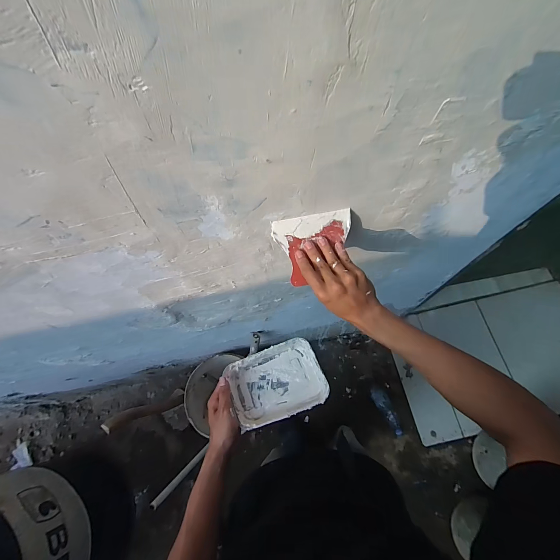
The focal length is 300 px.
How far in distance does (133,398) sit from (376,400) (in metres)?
1.270

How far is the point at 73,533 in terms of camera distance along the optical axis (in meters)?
1.026

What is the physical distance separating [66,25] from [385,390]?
5.453 ft

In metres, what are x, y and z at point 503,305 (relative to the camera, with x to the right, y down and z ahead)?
(1.254, 0.143, 1.658)

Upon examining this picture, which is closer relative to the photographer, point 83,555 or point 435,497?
point 83,555

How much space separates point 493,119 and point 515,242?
1505 mm

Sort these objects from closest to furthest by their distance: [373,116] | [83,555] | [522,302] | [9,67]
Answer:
[9,67] → [373,116] → [83,555] → [522,302]

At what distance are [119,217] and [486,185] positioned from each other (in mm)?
562

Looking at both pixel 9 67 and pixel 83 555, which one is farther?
pixel 83 555

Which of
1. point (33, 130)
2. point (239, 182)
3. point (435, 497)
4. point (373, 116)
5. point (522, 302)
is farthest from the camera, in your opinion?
point (522, 302)

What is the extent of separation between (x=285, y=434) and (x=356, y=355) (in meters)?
0.542

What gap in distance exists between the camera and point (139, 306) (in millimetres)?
644

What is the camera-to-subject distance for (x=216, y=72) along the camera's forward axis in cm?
23.8

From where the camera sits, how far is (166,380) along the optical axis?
157.4cm

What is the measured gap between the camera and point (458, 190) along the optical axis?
49.1cm

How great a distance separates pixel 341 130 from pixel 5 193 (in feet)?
1.149

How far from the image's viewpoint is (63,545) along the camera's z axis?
978mm

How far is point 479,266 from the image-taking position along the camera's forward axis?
1624mm

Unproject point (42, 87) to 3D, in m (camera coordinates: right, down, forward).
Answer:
(-0.177, -0.143, 0.220)

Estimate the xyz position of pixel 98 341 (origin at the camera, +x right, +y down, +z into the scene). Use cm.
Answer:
(-51.0, 17.3, 83.2)

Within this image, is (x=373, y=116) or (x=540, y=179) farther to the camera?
(x=540, y=179)

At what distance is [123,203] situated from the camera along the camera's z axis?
1.142 ft

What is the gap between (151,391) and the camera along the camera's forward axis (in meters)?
1.572
